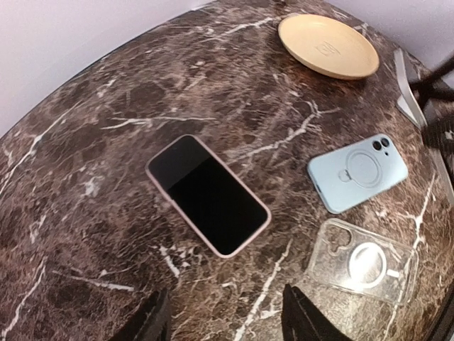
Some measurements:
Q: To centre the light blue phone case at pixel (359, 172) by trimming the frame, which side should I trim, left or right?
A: left
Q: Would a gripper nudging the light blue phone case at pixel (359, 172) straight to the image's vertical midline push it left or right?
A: left
